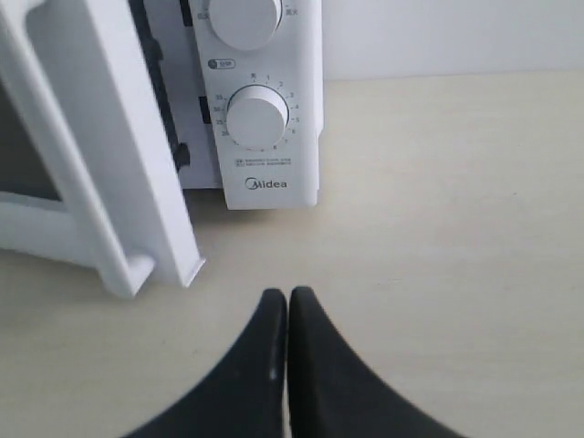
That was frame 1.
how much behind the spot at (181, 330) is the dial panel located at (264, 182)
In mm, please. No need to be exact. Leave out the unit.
57
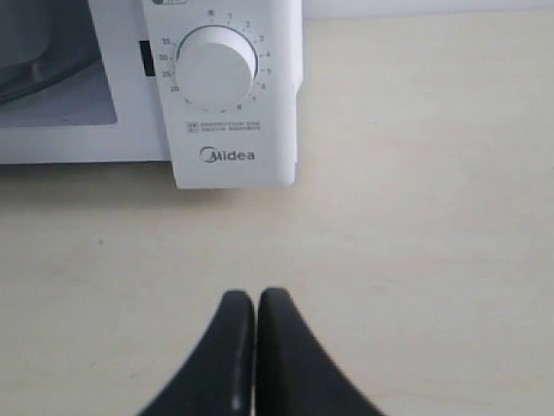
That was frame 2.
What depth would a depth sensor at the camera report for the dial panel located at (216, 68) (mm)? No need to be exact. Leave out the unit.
325
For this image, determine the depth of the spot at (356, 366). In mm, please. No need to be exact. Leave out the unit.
310
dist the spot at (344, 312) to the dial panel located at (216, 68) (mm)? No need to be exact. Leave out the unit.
154
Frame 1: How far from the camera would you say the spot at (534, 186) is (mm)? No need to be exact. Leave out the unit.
431
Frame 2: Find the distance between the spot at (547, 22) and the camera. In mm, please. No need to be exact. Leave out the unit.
621
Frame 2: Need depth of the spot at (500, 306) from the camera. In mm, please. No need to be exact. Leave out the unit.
336
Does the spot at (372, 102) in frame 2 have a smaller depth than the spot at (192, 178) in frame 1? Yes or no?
no
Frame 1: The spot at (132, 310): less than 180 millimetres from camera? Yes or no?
no
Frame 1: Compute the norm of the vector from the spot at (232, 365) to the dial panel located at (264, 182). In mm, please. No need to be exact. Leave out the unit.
303
